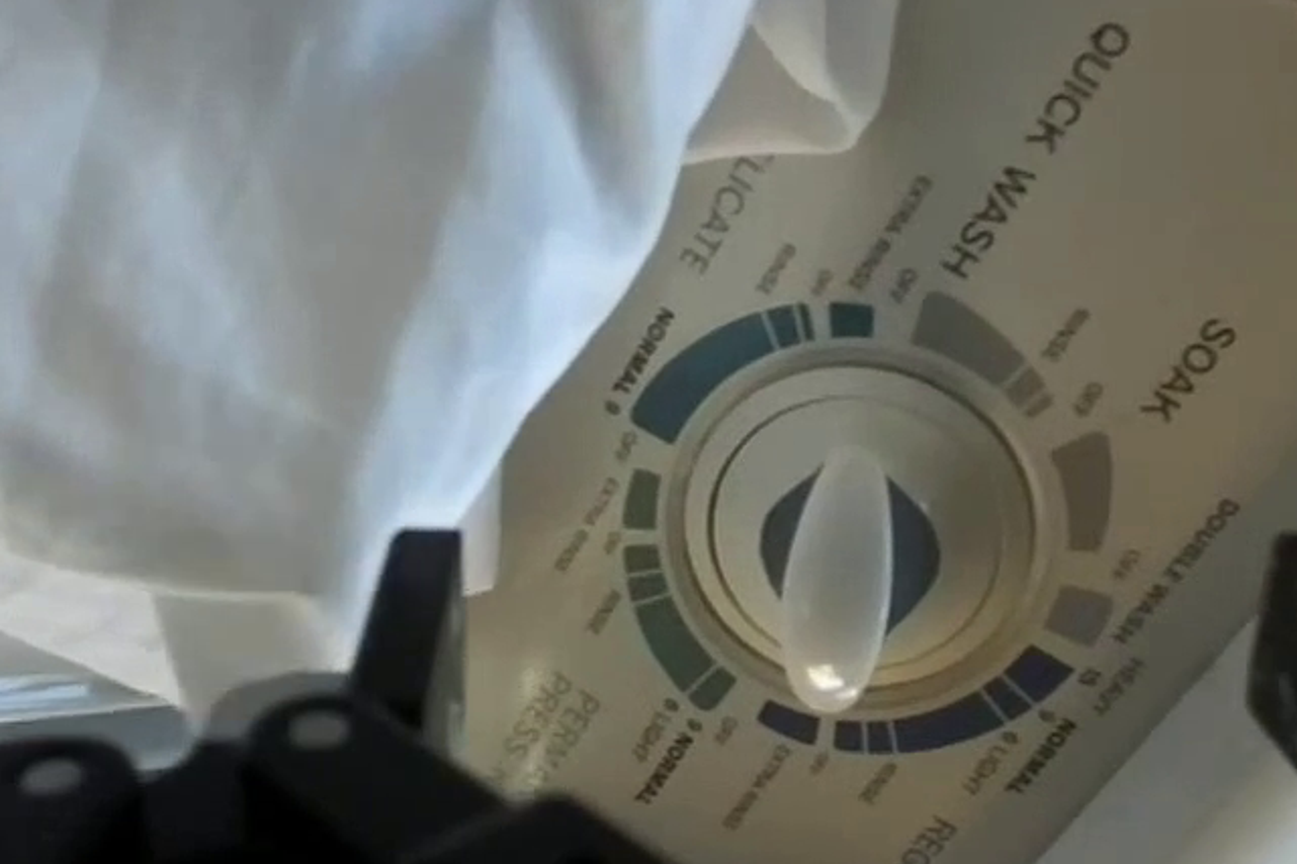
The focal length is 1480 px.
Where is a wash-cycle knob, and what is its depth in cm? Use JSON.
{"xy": [860, 539], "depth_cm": 24.9}
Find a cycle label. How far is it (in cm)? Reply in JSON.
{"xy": [727, 219], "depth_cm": 26.2}
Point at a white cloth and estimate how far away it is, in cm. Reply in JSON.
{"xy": [142, 112], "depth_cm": 15.6}
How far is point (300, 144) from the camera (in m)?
0.160
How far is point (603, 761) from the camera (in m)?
0.298
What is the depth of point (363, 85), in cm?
16.1
